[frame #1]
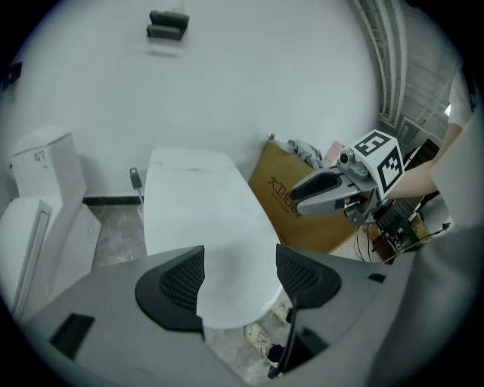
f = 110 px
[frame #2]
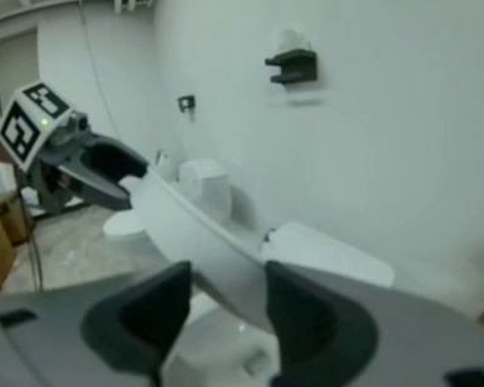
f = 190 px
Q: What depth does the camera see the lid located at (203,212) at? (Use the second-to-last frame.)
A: about 324 mm
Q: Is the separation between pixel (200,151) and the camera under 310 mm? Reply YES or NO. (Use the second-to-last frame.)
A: NO
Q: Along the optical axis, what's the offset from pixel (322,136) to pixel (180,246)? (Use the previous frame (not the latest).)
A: about -858 mm
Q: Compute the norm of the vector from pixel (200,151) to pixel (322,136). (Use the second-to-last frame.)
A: about 1344 mm
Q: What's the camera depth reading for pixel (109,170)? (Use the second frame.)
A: about 243 mm
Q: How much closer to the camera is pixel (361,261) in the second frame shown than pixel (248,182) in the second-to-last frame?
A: 593 mm
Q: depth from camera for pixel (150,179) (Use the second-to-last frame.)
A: about 325 mm
